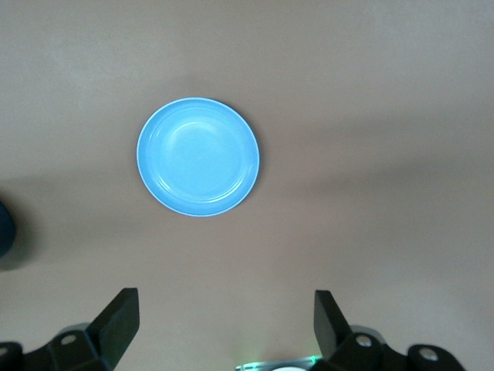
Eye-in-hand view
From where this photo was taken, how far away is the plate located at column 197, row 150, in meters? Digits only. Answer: 0.507
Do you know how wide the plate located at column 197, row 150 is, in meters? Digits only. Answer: 0.204
